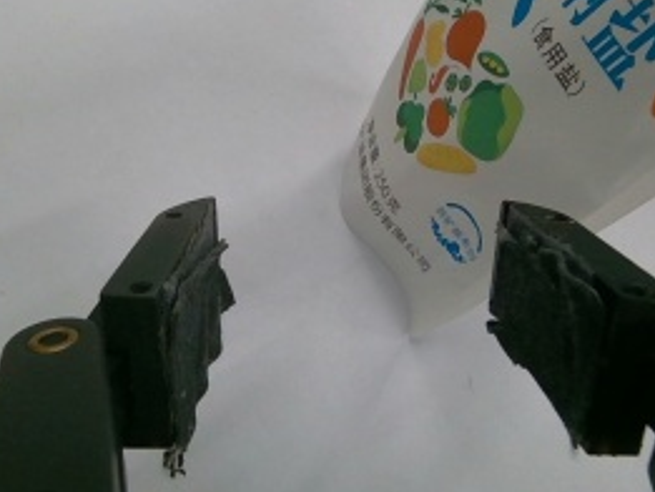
Q1. Find out if the point at (53, 355) is farther than 10 centimeters from the camera
Return JSON.
A1. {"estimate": false}

Q2. Looking at this photo, would you say the point at (623, 84) is nearer to the camera than the point at (151, 106)? Return JSON.
A2. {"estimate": true}

Q3. quick q: the point at (465, 69) under 10 centimeters from the cam? Return JSON.
A3. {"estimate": false}

Q4. Along the viewing direction, how far away is the point at (397, 154) in centimeters? Return JSON.
A4. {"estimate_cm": 16.6}

Q5. The point at (247, 64) vs the point at (596, 317): is the first one nearer the camera? Return JSON.
A5. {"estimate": false}

